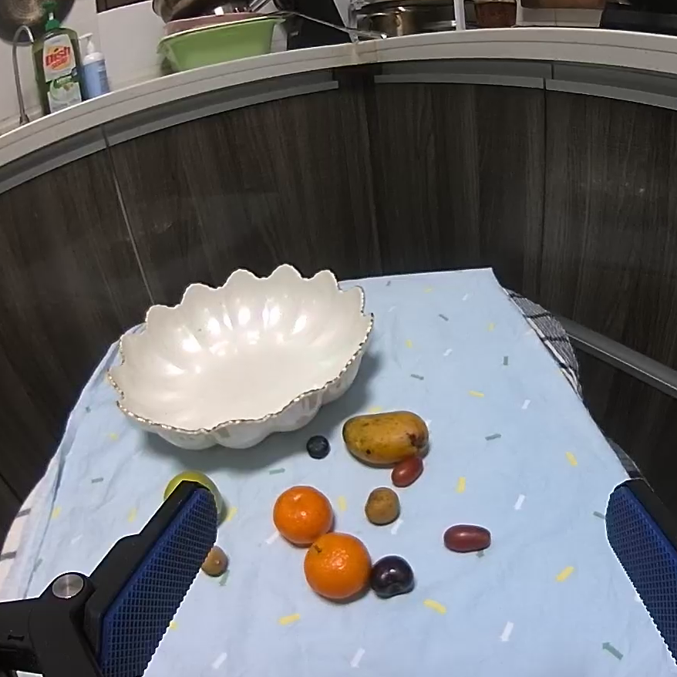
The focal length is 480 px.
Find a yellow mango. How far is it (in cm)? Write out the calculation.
Position in the image: (385, 437)
Endpoints: (345, 444), (428, 435)
Apparent size = √((428 − 345)² + (444 − 435)²) = 83 px
Actual size ≈ 7.0 cm
Depth = focal length × actual size / apparent size = 480 × 7.0 / 83 = 40.5 cm
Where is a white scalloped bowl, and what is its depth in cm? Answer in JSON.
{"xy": [243, 355], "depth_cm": 53.1}
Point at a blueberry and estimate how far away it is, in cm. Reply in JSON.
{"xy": [318, 447], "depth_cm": 40.4}
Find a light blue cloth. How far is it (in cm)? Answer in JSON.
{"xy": [405, 663], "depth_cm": 24.7}
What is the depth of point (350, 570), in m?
0.278
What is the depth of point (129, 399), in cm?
40.5
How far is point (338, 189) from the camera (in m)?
0.813
